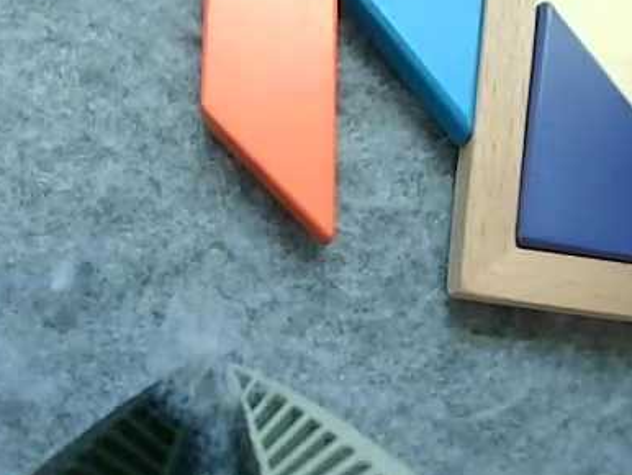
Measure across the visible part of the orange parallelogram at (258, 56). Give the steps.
Real size ≈ 2.4 cm
Endpoints: (204, 56), (336, 58)
Size in pixels = √((336 - 204)² + (58 - 56)²) = 132 px
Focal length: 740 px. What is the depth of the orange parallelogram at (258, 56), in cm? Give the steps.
Depth = focal length · real size / size in pixels = 740 · 2.4 / 132 = 13.5 cm
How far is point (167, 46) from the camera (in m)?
0.145
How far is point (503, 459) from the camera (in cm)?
13.6
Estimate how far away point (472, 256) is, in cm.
13.3
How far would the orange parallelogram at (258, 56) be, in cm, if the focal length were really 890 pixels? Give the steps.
Depth = focal length · real size / size in pixels = 890 · 2.4 / 132 = 16.2 cm
